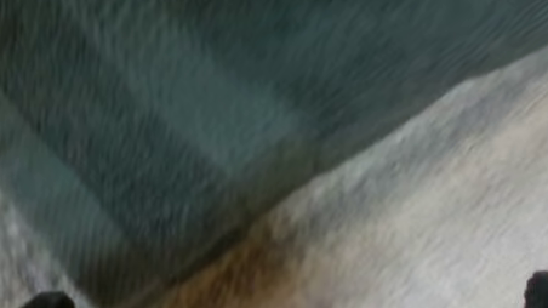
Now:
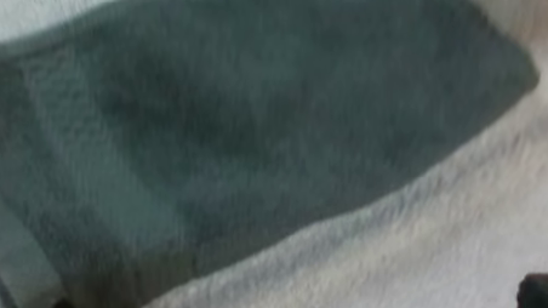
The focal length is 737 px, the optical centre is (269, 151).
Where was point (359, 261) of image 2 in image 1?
out of view
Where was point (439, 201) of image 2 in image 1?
out of view
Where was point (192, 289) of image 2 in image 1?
[318, 191]
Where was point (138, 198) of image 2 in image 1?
[224, 82]
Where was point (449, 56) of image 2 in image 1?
out of view
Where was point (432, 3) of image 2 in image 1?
out of view
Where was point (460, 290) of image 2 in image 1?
out of view
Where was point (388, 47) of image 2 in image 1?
out of view
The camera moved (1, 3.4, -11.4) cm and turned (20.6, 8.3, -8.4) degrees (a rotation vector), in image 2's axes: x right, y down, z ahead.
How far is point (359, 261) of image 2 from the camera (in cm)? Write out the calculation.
Match in image 1: out of view, so can't triangulate
Depth by eye ~ 35.9 cm
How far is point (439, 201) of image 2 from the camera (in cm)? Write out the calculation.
Match in image 1: out of view, so can't triangulate
Depth by eye ~ 38.2 cm
